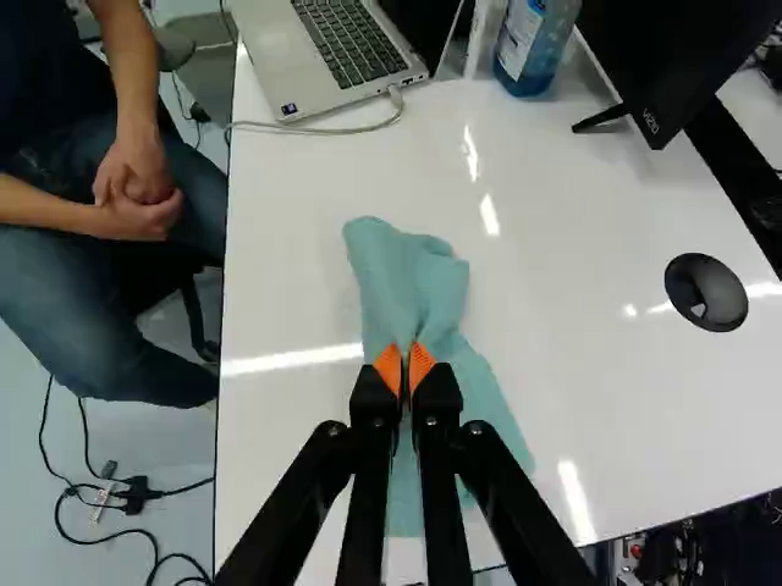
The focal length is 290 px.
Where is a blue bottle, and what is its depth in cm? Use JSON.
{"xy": [533, 45], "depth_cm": 34.5}
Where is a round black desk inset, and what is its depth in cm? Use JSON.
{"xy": [706, 291], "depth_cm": 29.7}
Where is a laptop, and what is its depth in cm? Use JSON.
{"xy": [337, 56], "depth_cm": 41.3}
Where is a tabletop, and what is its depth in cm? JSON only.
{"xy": [585, 368], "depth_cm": 27.2}
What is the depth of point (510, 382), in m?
0.268
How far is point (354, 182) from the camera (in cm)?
35.1
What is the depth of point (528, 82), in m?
0.383
